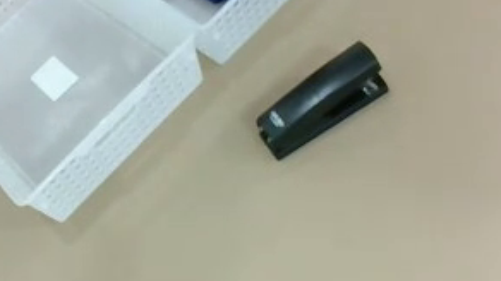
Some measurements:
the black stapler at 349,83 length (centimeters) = 11.6
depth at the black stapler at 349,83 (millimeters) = 492
